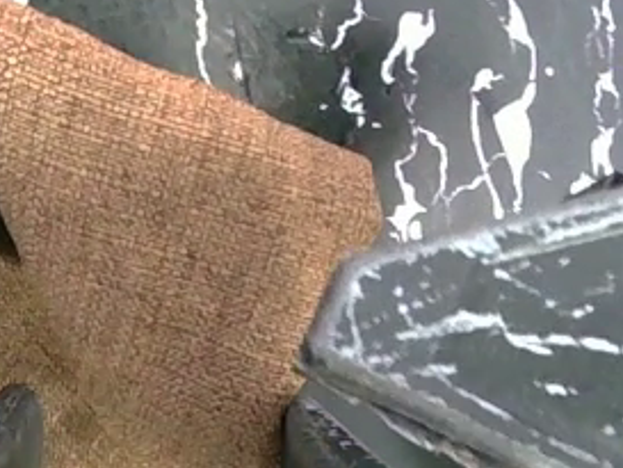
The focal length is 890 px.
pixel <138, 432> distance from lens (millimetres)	132
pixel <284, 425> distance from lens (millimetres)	137
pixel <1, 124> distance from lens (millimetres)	118
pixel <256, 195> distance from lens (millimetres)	128
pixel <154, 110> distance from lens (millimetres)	124
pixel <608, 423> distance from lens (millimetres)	90
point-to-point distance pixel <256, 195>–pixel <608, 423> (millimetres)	58
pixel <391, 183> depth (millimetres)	234
